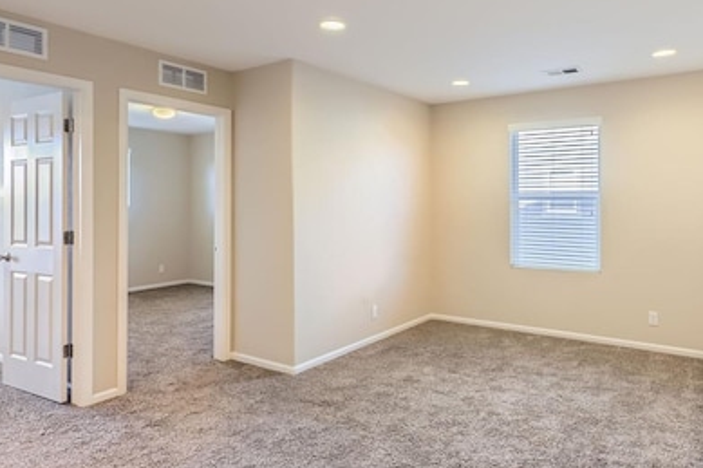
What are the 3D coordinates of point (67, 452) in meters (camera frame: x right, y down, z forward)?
(-1.53, 1.19, 3.08)

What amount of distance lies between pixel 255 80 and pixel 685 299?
14.0ft

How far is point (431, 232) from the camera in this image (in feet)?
18.9

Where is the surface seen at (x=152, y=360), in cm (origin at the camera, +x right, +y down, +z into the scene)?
(-171, 109, 473)

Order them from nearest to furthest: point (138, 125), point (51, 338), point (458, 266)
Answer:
point (51, 338) < point (458, 266) < point (138, 125)

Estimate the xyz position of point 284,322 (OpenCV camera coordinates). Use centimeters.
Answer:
(-51, 70, 420)

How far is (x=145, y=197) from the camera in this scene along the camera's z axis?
27.7ft

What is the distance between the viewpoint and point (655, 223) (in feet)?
13.8

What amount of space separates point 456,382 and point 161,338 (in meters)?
3.19

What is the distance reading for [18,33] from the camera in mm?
3209

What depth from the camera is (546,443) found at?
2.82 m

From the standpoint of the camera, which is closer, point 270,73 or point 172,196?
point 270,73

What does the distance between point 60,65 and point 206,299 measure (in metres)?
4.60

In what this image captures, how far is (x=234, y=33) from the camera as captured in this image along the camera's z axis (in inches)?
134

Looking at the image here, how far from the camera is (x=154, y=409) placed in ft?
11.8

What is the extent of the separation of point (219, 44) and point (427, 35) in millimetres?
1538

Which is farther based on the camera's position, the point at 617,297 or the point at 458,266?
the point at 458,266

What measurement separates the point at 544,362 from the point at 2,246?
469 centimetres

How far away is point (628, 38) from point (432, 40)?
139cm

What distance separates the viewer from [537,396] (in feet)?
11.4

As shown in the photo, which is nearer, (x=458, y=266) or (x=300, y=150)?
(x=300, y=150)

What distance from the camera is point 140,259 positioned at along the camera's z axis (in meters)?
8.40

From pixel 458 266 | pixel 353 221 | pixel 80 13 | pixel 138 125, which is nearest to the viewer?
pixel 80 13
